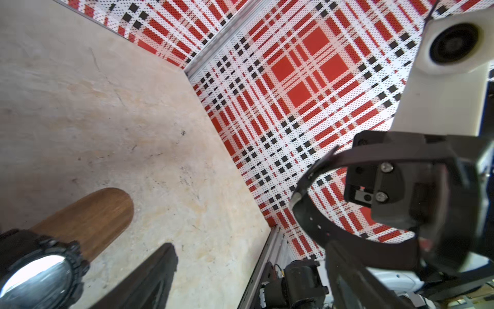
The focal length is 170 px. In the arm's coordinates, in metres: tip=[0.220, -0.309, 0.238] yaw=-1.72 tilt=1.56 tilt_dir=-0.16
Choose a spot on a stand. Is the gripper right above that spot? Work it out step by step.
Stand: pixel (91, 219)
Where the gripper would land: below the picture
Offset right in the picture ≈ -0.063 m
Offset up in the picture ≈ 0.056 m
Picture right, in the arm's axes = (cos(yaw), sin(yaw)) = (cos(-1.72), sin(-1.72)) = (-0.149, -0.989)
Picture up, in the arm's axes = (-sin(yaw), cos(yaw)) = (0.989, -0.149)
Move = offset right · picture right + offset up · picture up = -0.063 · (-0.149, -0.989) + 0.056 · (0.989, -0.149) = (0.065, 0.054) m
Goal = tip + move = (0.220, -0.309) + (0.065, 0.054) = (0.285, -0.255) m
Length of the move = √(0.065² + 0.054²) = 0.085 m
Lined up (within 0.02 m)? 0.085 ≥ 0.02, so no
